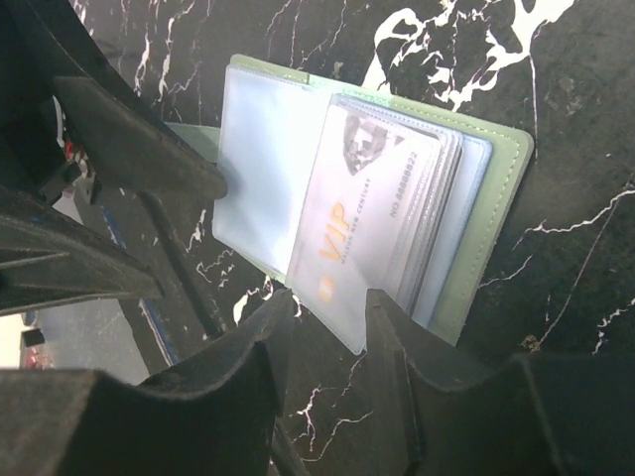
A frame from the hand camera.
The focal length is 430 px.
Question: Depth to point (470,120), please. Give it in inches. Number only.
Answer: 5.7

Question: Depth to point (512,273), please. Give it in inches. Number only.
Answer: 5.6

Question: Depth to point (618,146), please. Give it in inches. Number only.
Answer: 4.6

Question: Depth to point (180,103), please. Give it in inches. Number only.
Answer: 11.5

